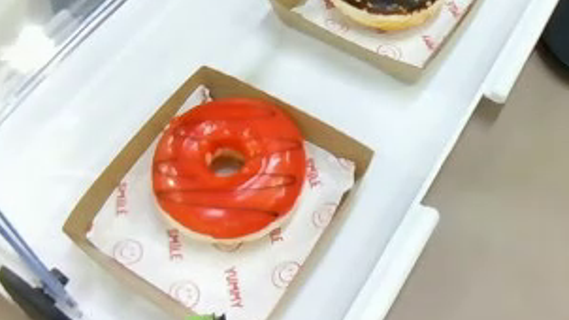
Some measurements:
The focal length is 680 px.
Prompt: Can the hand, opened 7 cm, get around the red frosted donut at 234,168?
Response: No.

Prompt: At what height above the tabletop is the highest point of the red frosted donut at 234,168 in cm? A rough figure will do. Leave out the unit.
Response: 4

